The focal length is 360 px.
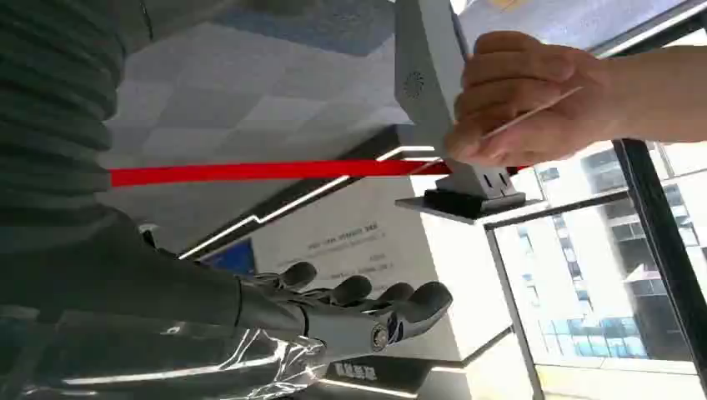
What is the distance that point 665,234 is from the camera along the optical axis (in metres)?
2.517

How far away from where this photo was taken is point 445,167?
48.68 inches
